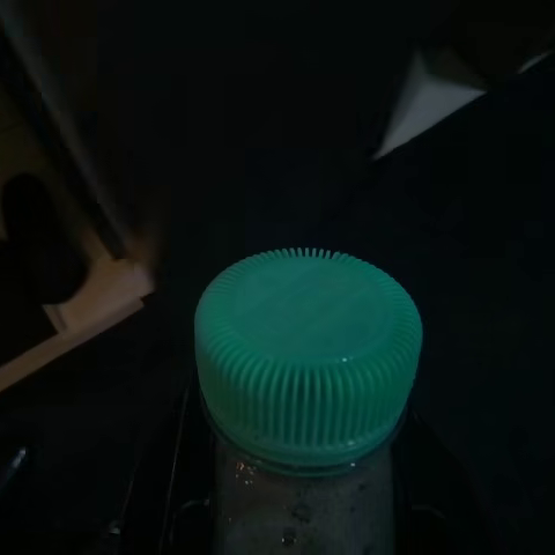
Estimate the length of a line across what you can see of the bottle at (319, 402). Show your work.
Real span ≈ 2.9 cm
Edge pixels: (204, 402), (405, 402)
Apparent span = 405 - 204 = 201 px
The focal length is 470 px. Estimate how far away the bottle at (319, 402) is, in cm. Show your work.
Depth = focal length * real span / apparent span = 470 * 2.9 / 201 = 6.8 cm
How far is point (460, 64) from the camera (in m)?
0.802
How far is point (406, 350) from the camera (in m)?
0.066
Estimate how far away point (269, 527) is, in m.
0.068
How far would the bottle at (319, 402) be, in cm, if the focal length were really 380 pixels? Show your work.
Depth = focal length * real span / apparent span = 380 * 2.9 / 201 = 5.5 cm
